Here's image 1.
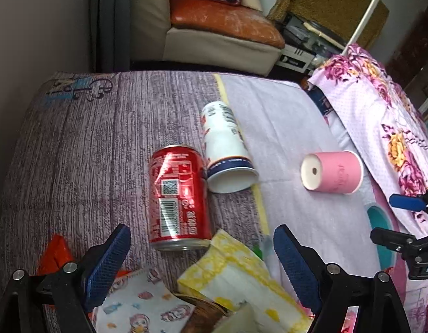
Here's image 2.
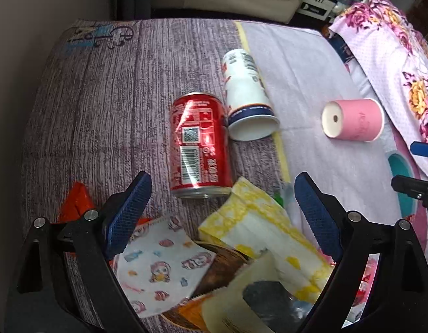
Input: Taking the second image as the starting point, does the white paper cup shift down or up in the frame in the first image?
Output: down
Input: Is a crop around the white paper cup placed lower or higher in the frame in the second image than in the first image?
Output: higher
